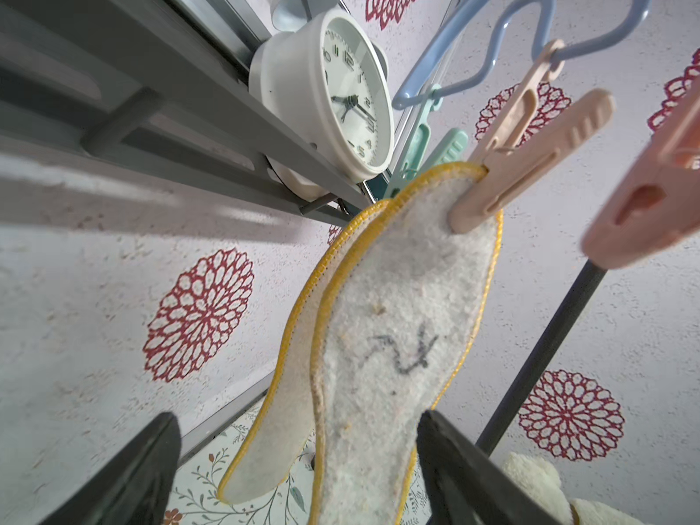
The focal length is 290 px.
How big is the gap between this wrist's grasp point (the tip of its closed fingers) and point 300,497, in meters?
0.360

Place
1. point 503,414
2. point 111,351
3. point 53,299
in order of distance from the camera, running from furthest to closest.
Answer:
point 503,414 → point 111,351 → point 53,299

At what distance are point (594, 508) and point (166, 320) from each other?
0.669 meters

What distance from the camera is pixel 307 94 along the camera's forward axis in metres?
0.169

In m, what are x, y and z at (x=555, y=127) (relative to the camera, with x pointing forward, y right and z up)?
(0.098, 0.060, 0.038)

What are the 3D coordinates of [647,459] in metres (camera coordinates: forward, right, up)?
(0.652, 0.553, -0.348)

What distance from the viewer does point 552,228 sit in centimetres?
69.0

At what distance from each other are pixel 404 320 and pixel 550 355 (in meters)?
0.273

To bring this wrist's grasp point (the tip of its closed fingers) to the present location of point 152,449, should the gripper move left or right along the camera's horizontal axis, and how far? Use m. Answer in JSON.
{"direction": "left", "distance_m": 0.037}

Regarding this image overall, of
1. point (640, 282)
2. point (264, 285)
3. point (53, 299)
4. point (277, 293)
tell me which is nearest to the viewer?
point (53, 299)

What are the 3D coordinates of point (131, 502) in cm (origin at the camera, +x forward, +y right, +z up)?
(6.1, -5.0, -5.1)

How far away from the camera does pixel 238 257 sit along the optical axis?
1.056ft

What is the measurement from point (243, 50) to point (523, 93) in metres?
0.171

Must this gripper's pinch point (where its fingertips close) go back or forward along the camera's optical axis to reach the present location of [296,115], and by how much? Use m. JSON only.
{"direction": "forward", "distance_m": 0.081}

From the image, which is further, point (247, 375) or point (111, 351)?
point (247, 375)

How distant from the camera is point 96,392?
0.225 m

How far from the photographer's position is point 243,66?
0.617 feet

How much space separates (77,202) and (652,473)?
3.181ft

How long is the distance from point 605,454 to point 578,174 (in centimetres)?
52.6

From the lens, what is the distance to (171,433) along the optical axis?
0.082 meters

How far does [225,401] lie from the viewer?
413 millimetres

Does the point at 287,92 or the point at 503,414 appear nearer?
the point at 287,92

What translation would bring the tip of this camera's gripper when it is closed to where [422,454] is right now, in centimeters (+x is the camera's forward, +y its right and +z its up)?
(0.8, 3.8, -1.0)

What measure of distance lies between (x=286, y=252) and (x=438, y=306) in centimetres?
32.0

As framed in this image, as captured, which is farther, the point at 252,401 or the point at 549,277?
the point at 549,277

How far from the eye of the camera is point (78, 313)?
18.7 centimetres

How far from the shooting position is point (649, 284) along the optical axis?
0.647 meters
